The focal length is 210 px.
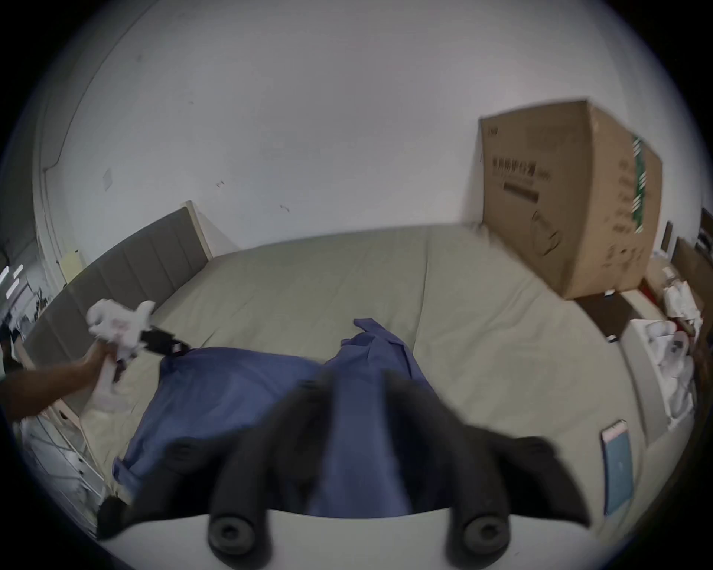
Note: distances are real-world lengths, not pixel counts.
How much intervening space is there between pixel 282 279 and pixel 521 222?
82.1 centimetres

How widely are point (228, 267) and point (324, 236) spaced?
472mm

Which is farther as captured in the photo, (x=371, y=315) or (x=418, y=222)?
(x=418, y=222)

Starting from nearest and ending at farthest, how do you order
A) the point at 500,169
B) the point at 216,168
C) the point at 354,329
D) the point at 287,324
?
the point at 354,329, the point at 287,324, the point at 500,169, the point at 216,168

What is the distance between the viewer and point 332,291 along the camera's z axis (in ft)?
1.830

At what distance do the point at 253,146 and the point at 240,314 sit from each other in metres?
0.757

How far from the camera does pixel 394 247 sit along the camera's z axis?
735 millimetres

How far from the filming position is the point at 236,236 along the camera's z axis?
1.014m

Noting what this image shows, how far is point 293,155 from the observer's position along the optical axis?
2.538 ft

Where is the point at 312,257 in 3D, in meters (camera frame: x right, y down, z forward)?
(-0.164, -0.103, 0.767)

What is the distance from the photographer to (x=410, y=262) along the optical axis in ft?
2.063

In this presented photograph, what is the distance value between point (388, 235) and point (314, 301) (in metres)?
0.463

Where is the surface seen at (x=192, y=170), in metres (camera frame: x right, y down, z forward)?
(-0.880, -0.617, 0.796)

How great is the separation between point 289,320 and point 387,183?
680mm

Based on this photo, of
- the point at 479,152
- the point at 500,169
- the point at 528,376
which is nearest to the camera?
the point at 528,376

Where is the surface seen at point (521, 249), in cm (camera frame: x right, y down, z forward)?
(55.5, -11.8, 56.1)

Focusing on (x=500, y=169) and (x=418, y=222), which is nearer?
(x=500, y=169)

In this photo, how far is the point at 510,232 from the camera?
62.5 cm

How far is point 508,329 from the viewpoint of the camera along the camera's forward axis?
1.145 feet

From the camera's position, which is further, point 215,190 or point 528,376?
point 215,190

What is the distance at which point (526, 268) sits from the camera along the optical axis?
50.8 centimetres

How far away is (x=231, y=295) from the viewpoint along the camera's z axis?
636mm

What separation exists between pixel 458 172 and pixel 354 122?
48.1 cm
